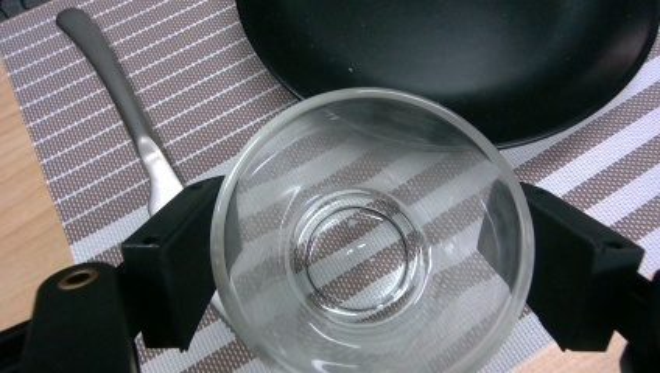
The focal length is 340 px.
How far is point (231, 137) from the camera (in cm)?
17.6
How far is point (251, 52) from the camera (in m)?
0.19
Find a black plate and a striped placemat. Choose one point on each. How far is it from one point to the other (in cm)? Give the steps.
Black plate: at (523, 62), depth ≈ 17.2 cm
Striped placemat: at (212, 95), depth ≈ 18.4 cm
Offset across the image ≈ 16.4 cm
Depth offset = 18.4 − 17.2 = 1.2 cm
Distance = √(offset across the image² + depth offset²) = √(16.4² + 1.2²) = 16.4 cm
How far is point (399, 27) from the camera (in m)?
0.18
